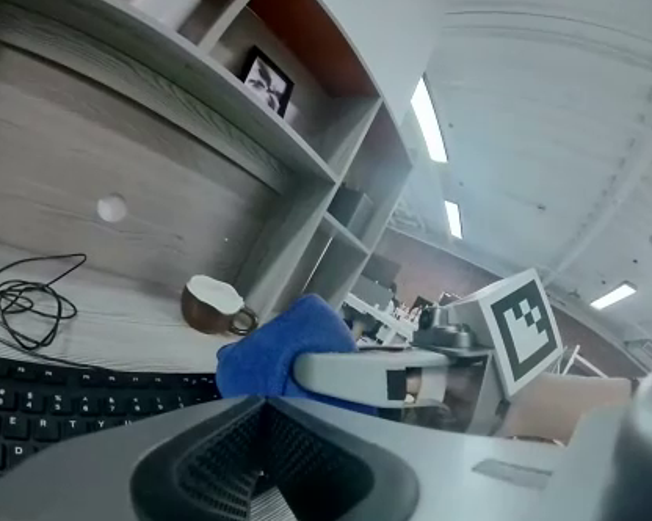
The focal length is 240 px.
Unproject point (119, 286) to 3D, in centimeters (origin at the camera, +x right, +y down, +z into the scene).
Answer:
(-32.7, 3.7, 28.4)

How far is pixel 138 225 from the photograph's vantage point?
0.323 meters

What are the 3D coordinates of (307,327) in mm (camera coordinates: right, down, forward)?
(-13, 51, 178)

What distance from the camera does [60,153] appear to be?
0.189 metres

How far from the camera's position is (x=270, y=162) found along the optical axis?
45.8 centimetres

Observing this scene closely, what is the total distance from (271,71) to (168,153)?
25.5cm

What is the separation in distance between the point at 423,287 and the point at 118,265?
5519 millimetres

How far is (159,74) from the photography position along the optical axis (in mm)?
244

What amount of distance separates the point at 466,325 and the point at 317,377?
114 millimetres

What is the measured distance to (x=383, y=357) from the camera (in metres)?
0.145

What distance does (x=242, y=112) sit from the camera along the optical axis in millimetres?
310

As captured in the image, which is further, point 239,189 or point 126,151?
point 239,189

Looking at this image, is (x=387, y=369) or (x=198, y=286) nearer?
(x=387, y=369)

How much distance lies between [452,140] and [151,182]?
325.7 centimetres

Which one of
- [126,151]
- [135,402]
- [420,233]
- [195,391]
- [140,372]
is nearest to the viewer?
[135,402]

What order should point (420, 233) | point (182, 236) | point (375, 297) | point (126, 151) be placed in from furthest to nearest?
point (420, 233) > point (375, 297) > point (182, 236) > point (126, 151)

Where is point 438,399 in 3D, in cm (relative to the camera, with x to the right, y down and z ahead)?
(7.9, 8.9, 14.3)

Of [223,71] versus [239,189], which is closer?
[223,71]

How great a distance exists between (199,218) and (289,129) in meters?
0.236

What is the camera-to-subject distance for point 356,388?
0.139 meters

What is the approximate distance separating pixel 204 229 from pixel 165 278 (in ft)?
0.418

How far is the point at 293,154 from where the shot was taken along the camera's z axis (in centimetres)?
40.5

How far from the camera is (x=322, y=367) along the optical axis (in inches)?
5.75
